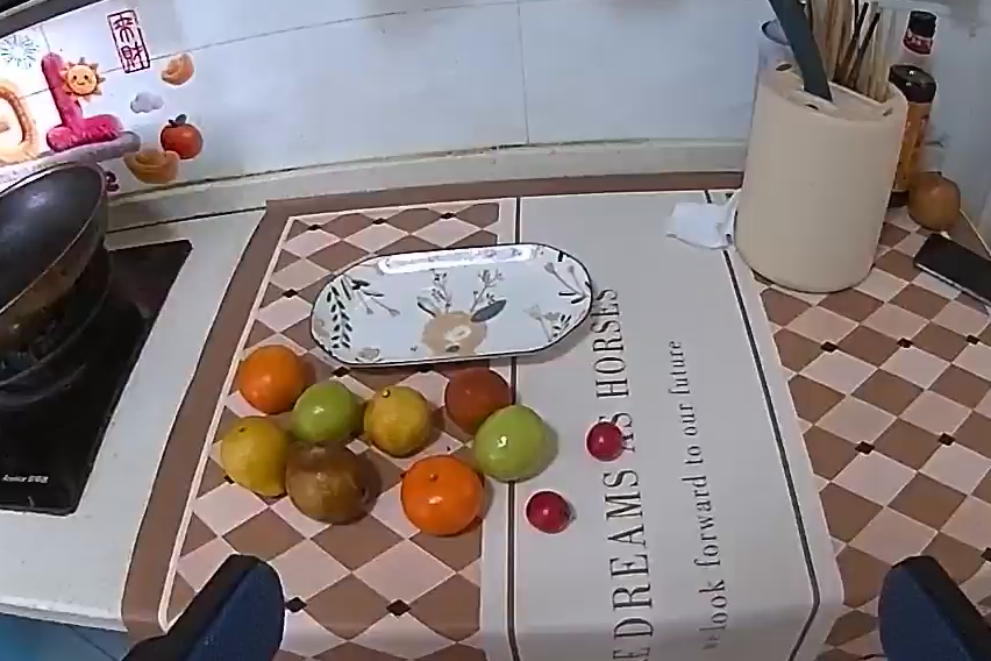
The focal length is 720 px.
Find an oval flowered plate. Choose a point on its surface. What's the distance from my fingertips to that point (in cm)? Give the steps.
Where the fingertips would meet: at (586, 554), depth ≈ 12.9 cm
Oval flowered plate: at (449, 304), depth ≈ 69.7 cm
Forward = object depth - fingertip depth = 69.7 - 12.9 = 56.8 cm
Right of the fingertips ≈ -12.9 cm
Down from the fingertips ≈ -8.7 cm
Distance = √(forward² + right² + down²) = √(56.8² + (-12.9)² + (-8.7)²) = 58.9 cm
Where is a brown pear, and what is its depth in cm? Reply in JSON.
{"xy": [329, 483], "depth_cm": 50.9}
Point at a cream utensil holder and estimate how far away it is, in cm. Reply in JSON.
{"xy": [818, 180], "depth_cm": 61.7}
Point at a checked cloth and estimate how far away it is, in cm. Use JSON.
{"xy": [377, 634], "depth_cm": 47.7}
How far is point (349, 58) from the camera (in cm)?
72.6
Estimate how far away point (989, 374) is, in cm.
62.4
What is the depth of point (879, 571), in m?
0.49
